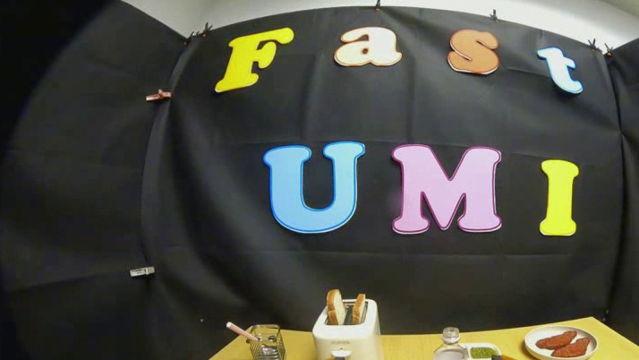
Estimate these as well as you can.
> How far is pixel 430,298 from me, looking through this camera?
approximately 77.1 centimetres
> Could you check which is nearer to the camera, pixel 526,277 or the white toaster at 350,344?
the white toaster at 350,344
> Which is farther out, pixel 273,196 or pixel 459,234?
pixel 273,196
> Which is the closer of the two, pixel 521,358 or pixel 353,268?
pixel 521,358
> How far back from the lens is the white plate at 560,345?
approximately 40.5 centimetres
> Work out how far pixel 479,172 is from the camera's viewpoint.
approximately 82.3 centimetres
> What is the Euclidean distance between the white toaster at 350,344 and the white plate at 560,345?
approximately 52.3 centimetres
> Please estimate how far pixel 353,268 lies from pixel 273,196.
approximately 35.4 centimetres
